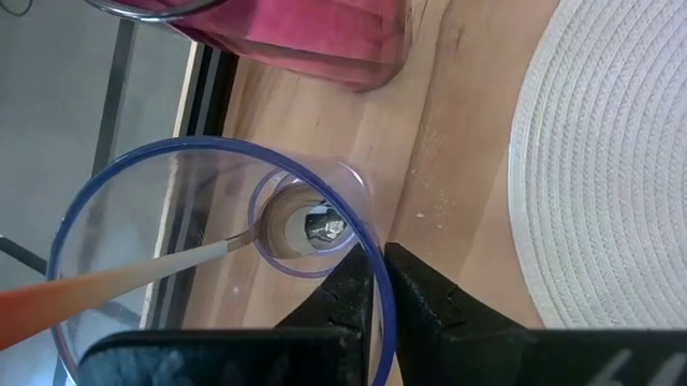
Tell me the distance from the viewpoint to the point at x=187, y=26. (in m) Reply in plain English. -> In camera coordinates, the point at x=187, y=26 has a depth of 0.078 meters.
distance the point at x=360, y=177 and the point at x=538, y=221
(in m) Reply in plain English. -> The distance of the point at x=360, y=177 from the point at x=538, y=221 is about 0.107 meters.
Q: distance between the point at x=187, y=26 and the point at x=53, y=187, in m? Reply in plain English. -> From the point at x=187, y=26 to the point at x=53, y=187 it is 1.972 meters.
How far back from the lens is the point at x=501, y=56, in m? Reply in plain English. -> From the lens, the point at x=501, y=56 is about 0.195 meters away.
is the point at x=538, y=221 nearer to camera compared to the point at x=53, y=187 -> Yes.
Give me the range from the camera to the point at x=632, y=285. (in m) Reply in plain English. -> Relative to the camera, the point at x=632, y=285 sits at a depth of 0.184 meters.
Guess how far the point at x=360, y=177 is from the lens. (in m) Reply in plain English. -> Along the camera's viewing axis, the point at x=360, y=177 is 0.226 meters out.
